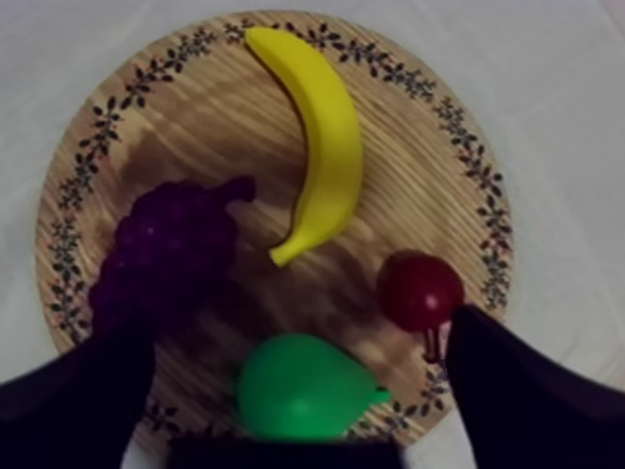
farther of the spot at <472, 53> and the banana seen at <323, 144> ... The spot at <472, 53>.
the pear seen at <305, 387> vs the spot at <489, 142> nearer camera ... The pear seen at <305, 387>.
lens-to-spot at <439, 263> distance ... 0.273 meters.
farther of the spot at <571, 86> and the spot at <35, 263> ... The spot at <571, 86>.
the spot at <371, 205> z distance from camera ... 0.308 meters.
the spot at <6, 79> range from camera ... 0.276 meters.
